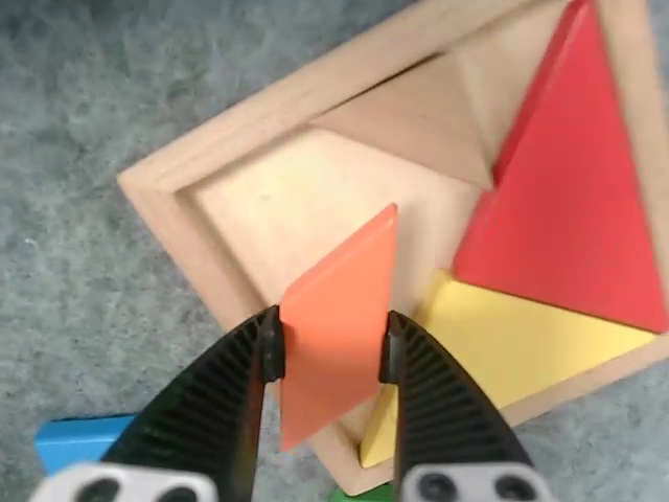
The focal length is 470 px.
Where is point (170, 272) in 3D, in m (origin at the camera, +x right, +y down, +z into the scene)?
(-0.041, 0.007, 0.124)

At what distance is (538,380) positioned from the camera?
5.51 inches

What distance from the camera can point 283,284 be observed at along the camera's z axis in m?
0.127

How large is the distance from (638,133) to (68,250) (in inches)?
5.60

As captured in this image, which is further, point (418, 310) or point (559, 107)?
point (418, 310)

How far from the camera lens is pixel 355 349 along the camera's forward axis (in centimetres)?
12.3

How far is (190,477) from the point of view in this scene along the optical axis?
0.231 feet

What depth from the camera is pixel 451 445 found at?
0.269ft

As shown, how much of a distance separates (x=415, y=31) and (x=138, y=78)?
0.204 feet

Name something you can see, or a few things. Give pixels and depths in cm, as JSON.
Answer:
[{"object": "yellow triangle", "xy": [523, 339], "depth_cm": 13.4}, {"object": "plain wooden triangle", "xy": [418, 110], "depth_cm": 11.2}, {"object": "square wooden tray", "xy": [225, 137], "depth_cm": 10.7}, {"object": "red triangle", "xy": [564, 220], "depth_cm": 12.1}]

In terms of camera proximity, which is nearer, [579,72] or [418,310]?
[579,72]

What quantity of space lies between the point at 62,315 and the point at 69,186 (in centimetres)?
3.6

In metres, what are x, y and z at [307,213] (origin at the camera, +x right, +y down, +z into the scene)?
(-0.005, -0.008, 0.121)

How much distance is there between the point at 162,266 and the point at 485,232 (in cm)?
8.3

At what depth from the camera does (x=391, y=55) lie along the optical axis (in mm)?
107

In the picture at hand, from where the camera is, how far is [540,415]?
0.154 meters

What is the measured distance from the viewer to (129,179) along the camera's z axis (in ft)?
0.353
